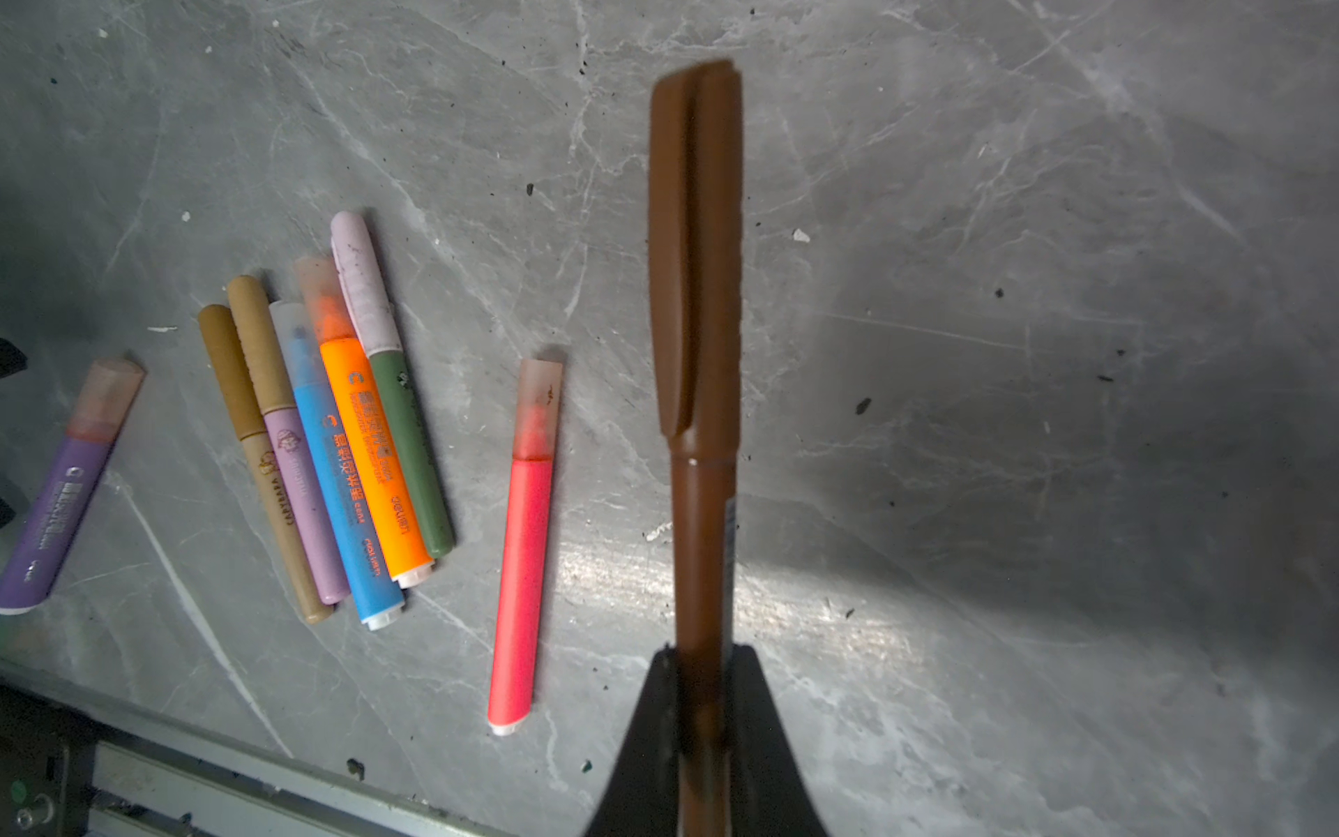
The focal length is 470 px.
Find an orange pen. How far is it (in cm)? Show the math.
Location: (318, 280)
Edges: (311, 257), (416, 583)
Apparent size = √((416 − 311)² + (583 − 257)²) = 342 px
Physical size ≈ 13.3 cm
Depth = focal length × physical size / apparent size = 470 × 13.3 / 342 = 18.3 cm
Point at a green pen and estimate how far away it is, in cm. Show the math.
Location: (351, 242)
Edges: (341, 212), (443, 554)
Apparent size = √((443 − 341)² + (554 − 212)²) = 357 px
Physical size ≈ 13.7 cm
Depth = focal length × physical size / apparent size = 470 × 13.7 / 357 = 18.0 cm
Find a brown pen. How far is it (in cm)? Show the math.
Location: (216, 318)
Edges: (210, 306), (318, 621)
Apparent size = √((318 − 210)² + (621 − 306)²) = 333 px
Physical size ≈ 13.7 cm
Depth = focal length × physical size / apparent size = 470 × 13.7 / 333 = 19.3 cm
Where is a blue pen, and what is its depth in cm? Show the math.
Location: (379, 597)
Edges: (280, 302), (387, 624)
Apparent size = √((387 − 280)² + (624 − 302)²) = 339 px
Physical size ≈ 13.3 cm
Depth = focal length × physical size / apparent size = 470 × 13.3 / 339 = 18.4 cm
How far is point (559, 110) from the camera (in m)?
0.186
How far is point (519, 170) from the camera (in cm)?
18.9
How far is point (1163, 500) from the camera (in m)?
0.147
